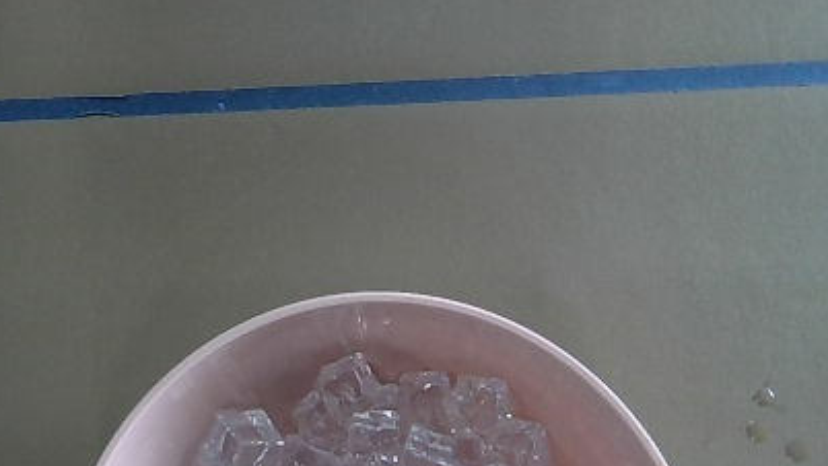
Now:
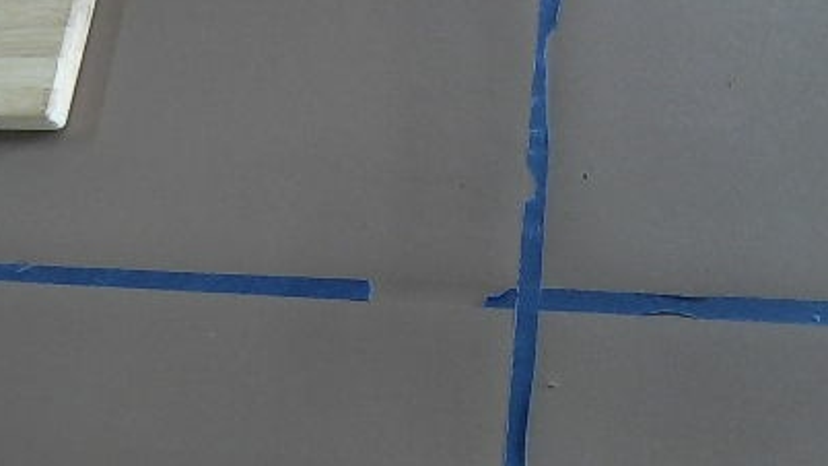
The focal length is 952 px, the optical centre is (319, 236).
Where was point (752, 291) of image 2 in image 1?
[168, 86]
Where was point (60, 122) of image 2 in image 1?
out of view
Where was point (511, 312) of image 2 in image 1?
out of view
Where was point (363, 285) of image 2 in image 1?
out of view
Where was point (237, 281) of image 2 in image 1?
out of view
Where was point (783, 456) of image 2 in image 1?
[194, 233]
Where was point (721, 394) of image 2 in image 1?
[142, 184]
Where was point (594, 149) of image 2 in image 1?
out of view
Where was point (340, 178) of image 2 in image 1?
out of view
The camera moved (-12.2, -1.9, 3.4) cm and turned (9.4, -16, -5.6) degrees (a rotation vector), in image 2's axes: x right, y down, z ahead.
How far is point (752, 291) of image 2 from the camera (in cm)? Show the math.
Match in image 1: (168, 86)
Lens distortion: small
Without the rotation = (168, 86) rotated by (-9.4, 16, 5.6) degrees = (444, 244)
Parallax in x = 444 - 752 = -308 px
Pixels from centre = 444 - 319 = 125 px
Depth = (focal length × move right - pixels from centre × move ahead) / parallax = (952 × (-12.2) - 125 × 3.4) / (-308) = (-11614.4 - 425) / (-308) = -12039.4 / (-308) = 39.1 cm
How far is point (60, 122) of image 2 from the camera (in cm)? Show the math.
Match in image 1: out of view, so can't triangulate
Estimated depth ≈ 51.9 cm
